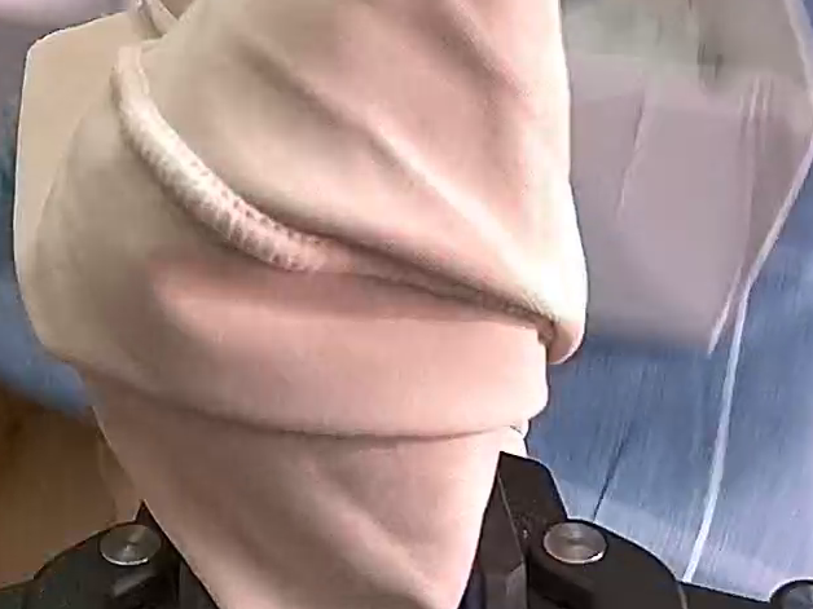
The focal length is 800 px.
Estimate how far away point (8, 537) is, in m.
0.431
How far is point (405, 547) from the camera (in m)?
0.073
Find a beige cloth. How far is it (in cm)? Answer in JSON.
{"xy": [300, 251], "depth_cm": 6.9}
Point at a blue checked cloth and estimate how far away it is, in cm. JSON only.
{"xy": [711, 455], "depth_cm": 22.1}
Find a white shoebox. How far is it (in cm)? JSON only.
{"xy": [689, 170], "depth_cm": 20.2}
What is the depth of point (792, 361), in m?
0.241
